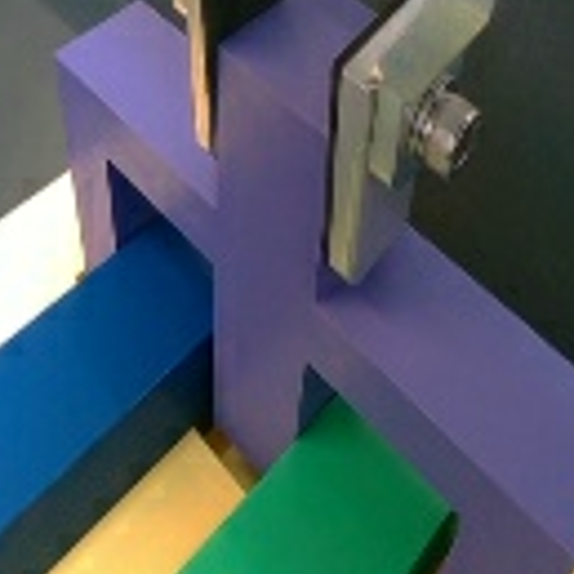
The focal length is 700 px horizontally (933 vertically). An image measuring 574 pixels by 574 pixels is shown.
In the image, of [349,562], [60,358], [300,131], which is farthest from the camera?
[60,358]

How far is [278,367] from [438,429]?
46mm

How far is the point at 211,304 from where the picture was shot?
0.198m

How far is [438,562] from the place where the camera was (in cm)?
19.0

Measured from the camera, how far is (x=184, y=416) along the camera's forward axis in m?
0.202

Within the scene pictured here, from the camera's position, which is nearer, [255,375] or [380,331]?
[380,331]

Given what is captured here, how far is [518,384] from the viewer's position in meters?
0.139

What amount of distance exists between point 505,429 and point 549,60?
165mm

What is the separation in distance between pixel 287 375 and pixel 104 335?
56 mm

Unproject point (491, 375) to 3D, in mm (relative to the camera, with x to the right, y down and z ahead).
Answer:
(41, 13, 140)

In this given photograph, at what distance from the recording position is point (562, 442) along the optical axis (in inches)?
5.24

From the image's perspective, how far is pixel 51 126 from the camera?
1.171ft

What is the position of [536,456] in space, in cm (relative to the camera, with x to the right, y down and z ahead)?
(4.7, 2.4, 13.1)

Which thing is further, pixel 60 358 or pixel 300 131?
pixel 60 358

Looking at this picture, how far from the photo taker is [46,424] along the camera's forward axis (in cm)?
17.4

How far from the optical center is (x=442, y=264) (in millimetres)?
154

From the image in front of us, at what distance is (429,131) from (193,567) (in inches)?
3.70

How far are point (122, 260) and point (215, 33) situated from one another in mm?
83

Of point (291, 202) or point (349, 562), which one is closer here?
point (291, 202)

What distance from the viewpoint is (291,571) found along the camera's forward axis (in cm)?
16.0

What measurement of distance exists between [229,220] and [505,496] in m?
0.072

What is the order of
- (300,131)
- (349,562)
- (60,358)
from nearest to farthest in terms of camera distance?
(300,131)
(349,562)
(60,358)

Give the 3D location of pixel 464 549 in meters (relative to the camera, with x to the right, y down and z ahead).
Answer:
(0.037, 0.041, 0.144)
